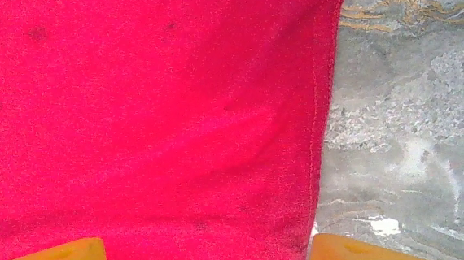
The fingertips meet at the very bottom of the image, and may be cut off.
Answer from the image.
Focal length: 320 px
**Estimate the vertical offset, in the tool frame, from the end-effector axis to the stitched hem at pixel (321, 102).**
0.9 in up.

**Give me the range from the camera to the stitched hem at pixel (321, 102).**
5.7 in.

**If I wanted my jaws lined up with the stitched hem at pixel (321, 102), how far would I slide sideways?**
2.1 in right.

